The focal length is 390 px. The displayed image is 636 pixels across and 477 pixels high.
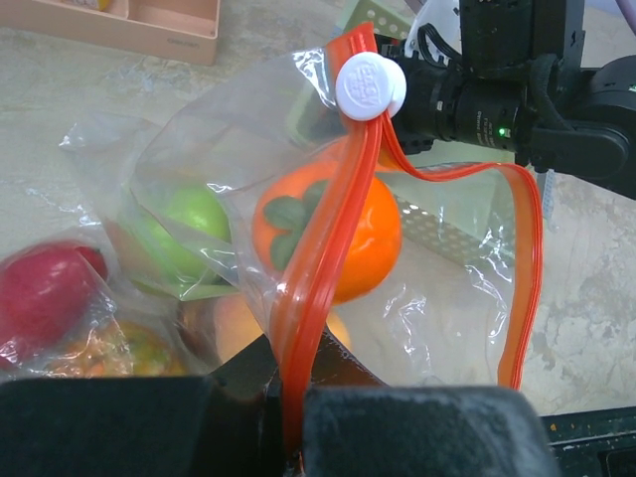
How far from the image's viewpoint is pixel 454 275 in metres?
0.464

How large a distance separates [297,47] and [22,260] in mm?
372

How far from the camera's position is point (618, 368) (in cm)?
51.5

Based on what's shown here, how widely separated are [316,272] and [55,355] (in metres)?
0.248

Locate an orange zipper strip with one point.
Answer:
[319, 260]

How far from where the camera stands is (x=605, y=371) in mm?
505

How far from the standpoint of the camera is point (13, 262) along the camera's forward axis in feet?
0.852

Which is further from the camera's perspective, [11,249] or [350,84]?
[11,249]

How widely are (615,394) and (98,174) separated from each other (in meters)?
0.662

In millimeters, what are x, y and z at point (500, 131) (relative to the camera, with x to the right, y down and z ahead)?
(130, -81, 281)

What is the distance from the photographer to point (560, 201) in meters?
0.560

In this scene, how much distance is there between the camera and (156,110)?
392 millimetres

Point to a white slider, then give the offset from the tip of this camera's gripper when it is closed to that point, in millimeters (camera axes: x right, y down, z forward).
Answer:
(370, 87), offset (18, -58, -65)

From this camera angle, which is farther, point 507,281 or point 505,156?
point 507,281

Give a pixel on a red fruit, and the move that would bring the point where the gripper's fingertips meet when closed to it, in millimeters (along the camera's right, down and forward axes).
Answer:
(45, 297), offset (-174, 12, 102)

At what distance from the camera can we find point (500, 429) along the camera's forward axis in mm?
30

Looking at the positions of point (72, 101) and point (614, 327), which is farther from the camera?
point (614, 327)

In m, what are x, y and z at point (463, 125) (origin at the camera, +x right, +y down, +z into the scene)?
(0.109, -0.090, 0.299)

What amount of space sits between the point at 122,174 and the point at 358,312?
0.872ft

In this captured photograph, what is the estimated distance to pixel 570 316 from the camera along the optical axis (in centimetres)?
50.9
